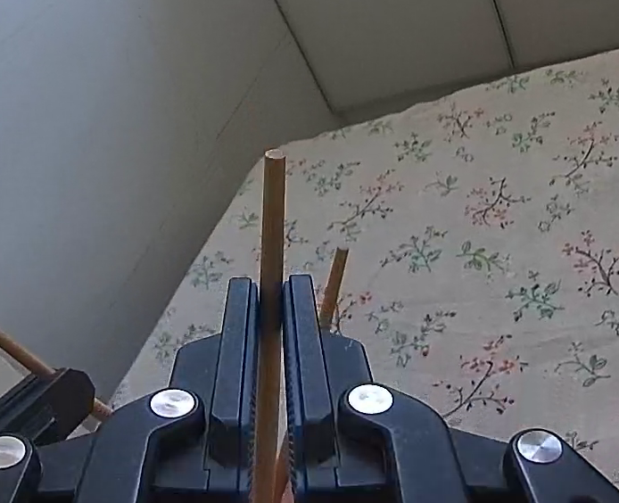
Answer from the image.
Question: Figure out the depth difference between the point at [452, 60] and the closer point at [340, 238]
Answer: 492mm

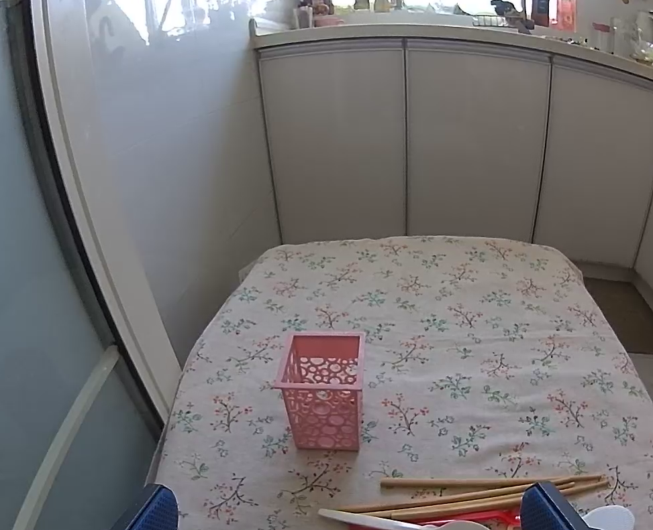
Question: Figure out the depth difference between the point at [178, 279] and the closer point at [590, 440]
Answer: 372mm

